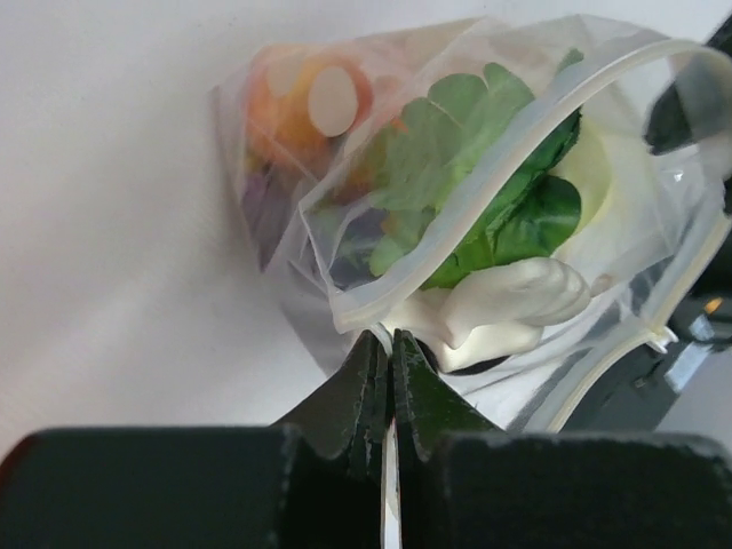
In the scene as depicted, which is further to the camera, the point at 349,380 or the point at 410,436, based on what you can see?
the point at 349,380

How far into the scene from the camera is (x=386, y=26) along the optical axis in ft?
1.149

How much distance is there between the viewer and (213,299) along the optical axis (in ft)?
1.051

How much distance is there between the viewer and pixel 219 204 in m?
0.319

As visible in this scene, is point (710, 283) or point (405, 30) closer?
point (405, 30)

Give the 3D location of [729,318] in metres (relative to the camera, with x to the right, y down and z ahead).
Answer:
(0.359, 0.044, 0.464)

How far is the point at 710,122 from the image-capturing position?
116mm

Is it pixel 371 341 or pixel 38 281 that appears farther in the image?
pixel 38 281

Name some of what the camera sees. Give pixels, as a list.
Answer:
- orange fruit [300,103]
- green leaf [500,206]
- zipper [434,251]
- white radish [500,309]

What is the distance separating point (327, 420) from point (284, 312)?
0.260 metres

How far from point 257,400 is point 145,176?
0.514 feet

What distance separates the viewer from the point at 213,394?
323 millimetres

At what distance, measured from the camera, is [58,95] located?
0.289 metres

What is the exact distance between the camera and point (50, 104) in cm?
28.8

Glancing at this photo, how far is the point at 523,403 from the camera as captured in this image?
405 millimetres

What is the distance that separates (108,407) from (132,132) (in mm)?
164

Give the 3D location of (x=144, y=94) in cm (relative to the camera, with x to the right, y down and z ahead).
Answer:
(-13.1, -10.7, 30.3)

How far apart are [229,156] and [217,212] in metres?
0.036
